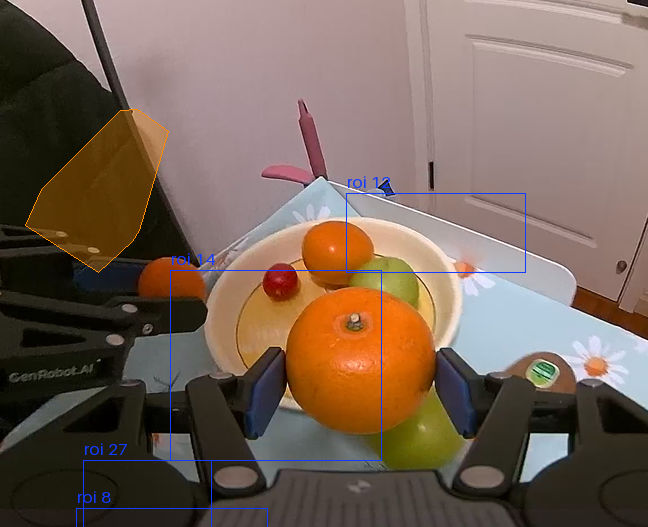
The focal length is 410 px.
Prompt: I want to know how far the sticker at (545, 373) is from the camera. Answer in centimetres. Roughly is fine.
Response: 23 cm

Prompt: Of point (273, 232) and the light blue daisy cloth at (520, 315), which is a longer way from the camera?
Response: point (273, 232)

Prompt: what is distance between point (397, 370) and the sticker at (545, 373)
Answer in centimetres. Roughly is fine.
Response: 16 cm

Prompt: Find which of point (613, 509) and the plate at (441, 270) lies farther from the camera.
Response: the plate at (441, 270)

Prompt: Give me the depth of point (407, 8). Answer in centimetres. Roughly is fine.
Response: 108 cm

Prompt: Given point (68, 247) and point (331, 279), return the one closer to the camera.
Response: point (68, 247)

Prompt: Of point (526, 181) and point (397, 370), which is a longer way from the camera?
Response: point (526, 181)

